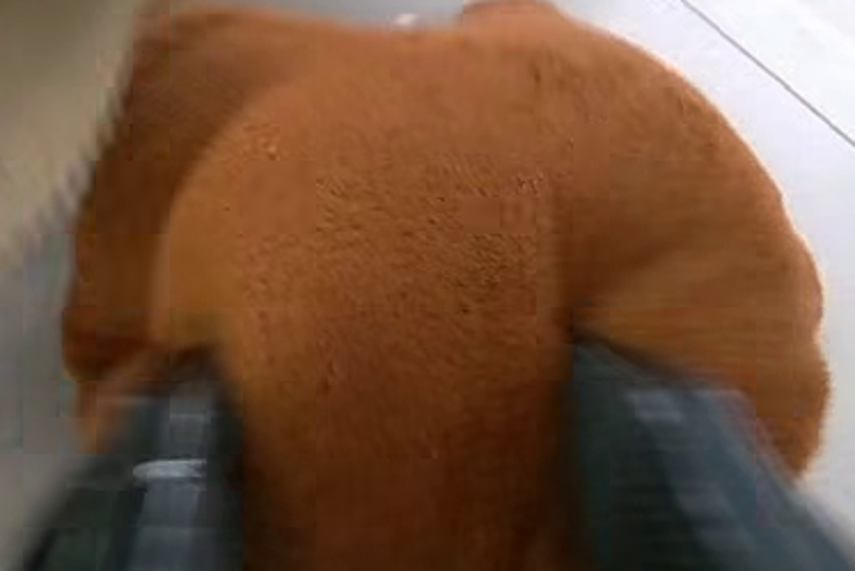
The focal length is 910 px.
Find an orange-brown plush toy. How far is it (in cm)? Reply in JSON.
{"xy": [443, 274], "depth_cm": 8.9}
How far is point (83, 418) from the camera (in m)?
0.109
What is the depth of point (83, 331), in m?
0.103
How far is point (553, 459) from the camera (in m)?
0.090
